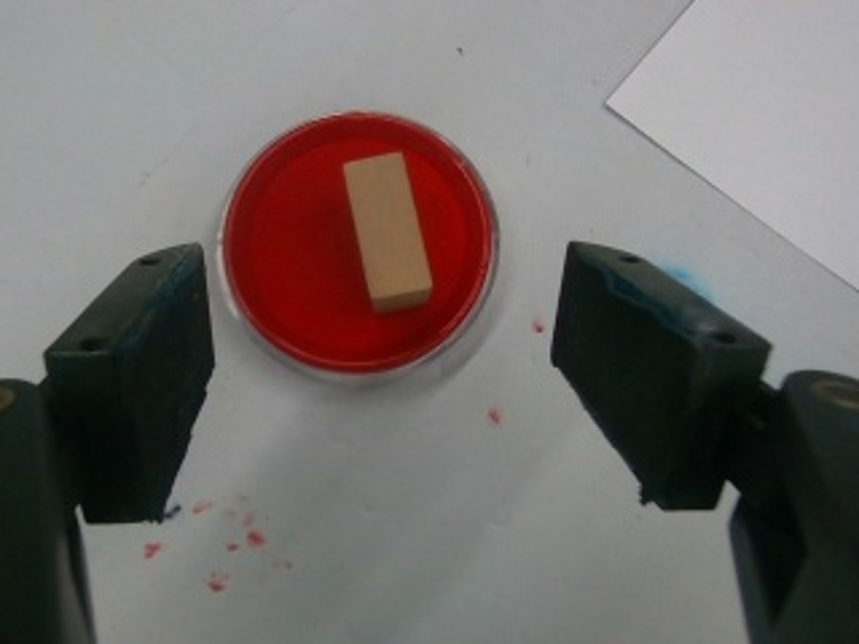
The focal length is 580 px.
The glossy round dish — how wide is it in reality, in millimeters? 75 mm
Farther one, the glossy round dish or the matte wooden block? the glossy round dish
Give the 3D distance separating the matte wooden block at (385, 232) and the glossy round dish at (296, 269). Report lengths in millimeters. 36 mm
